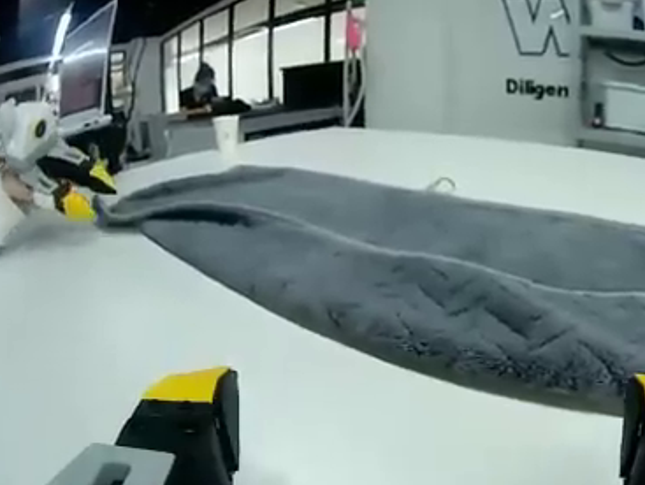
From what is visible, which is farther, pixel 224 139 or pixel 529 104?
pixel 529 104

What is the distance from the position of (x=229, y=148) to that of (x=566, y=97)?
221.7 centimetres

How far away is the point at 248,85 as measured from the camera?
493.1 cm

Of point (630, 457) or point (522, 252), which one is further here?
point (522, 252)

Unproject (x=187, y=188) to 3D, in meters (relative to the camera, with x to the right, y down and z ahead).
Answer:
(-0.200, -0.072, 0.515)

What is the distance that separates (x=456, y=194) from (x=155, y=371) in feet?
1.257

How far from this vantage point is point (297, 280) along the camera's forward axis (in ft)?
0.821

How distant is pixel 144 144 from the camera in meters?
5.665

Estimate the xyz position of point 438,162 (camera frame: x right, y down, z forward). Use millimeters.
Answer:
(201, -140, 618)

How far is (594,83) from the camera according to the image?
1740 mm

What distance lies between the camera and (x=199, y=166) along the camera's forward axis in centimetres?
76.0

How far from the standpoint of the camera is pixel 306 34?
3.927 m

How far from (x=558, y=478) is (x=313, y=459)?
0.309 feet

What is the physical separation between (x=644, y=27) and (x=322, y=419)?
7.132ft

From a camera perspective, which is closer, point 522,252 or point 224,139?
point 522,252

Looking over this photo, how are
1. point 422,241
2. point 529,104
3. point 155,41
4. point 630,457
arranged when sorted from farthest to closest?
point 155,41 > point 529,104 > point 422,241 > point 630,457

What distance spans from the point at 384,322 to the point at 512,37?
2656 millimetres

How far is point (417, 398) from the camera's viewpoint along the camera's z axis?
0.512ft

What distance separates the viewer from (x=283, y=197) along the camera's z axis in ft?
1.454

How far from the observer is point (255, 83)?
4815 millimetres

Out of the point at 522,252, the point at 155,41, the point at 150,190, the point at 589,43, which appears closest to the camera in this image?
the point at 522,252

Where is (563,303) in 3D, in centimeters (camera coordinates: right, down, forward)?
(13.4, 3.8, 17.8)

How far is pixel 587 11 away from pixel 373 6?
1.658m
